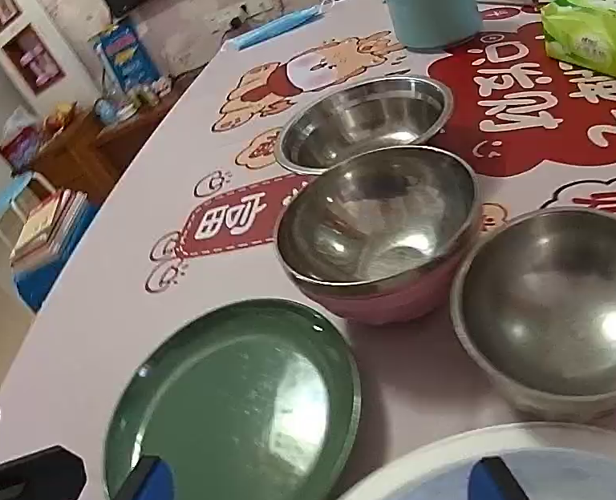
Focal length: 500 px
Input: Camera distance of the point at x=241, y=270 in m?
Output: 0.395 m.
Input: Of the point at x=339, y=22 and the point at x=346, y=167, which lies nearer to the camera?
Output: The point at x=346, y=167, it seems.
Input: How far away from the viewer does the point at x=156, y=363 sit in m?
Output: Its depth is about 0.330 m.
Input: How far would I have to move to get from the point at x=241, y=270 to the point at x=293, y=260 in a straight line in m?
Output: approx 0.121 m
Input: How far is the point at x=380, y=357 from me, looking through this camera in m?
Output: Looks like 0.282 m.
